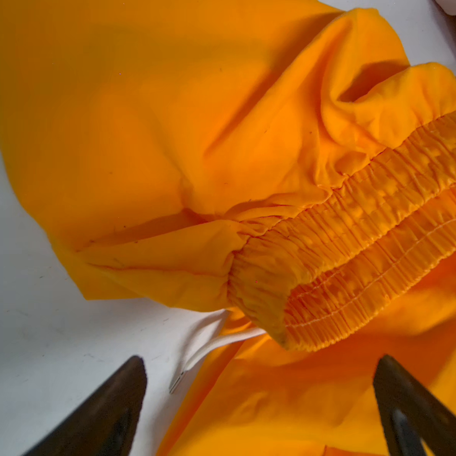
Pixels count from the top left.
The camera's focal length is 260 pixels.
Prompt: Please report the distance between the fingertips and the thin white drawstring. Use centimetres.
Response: 7.3 centimeters.

